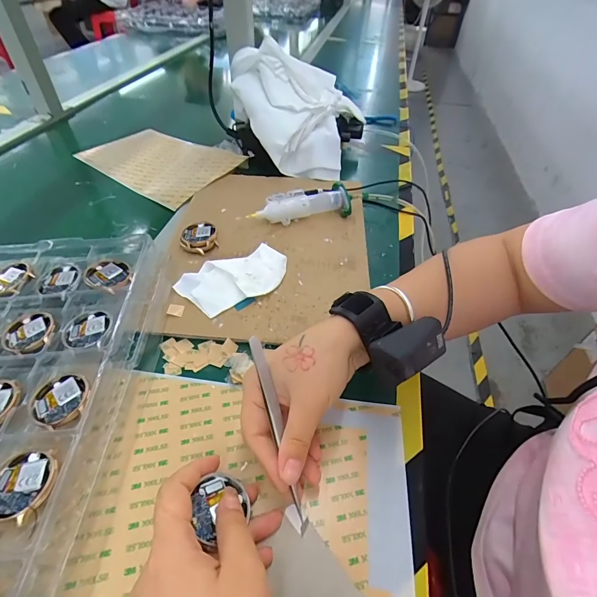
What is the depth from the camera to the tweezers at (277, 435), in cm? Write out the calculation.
Edges: (254, 336), (303, 533)
Actual span parallel to the image plane ~ 14.6 cm
Span in pixels = sqrt((303 - 254)**2 + (533 - 336)**2) = 203 px
Focal length ~ 360 px
Depth = focal length * actual span / span in pixels = 360 * 14.6 / 203 = 25.9 cm
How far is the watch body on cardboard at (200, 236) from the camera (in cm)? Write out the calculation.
Edges: (179, 238), (216, 238)
Actual span parallel to the image plane ~ 4.6 cm
Span in pixels = 216 - 179 = 37 px
Depth = focal length * actual span / span in pixels = 360 * 4.6 / 37 = 44.8 cm
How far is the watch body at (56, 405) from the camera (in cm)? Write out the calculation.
Edges: (32, 401), (85, 401)
Actual span parallel to the image plane ~ 4.2 cm
Span in pixels = 85 - 32 = 53 px
Depth = focal length * actual span / span in pixels = 360 * 4.2 / 53 = 28.5 cm
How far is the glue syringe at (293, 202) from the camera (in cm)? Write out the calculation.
Edges: (248, 215), (350, 201)
Actual span parallel to the image plane ~ 14.3 cm
Span in pixels = sqrt((350 - 248)**2 + (215 - 201)**2) = 103 px
Depth = focal length * actual span / span in pixels = 360 * 14.3 / 103 = 50.0 cm
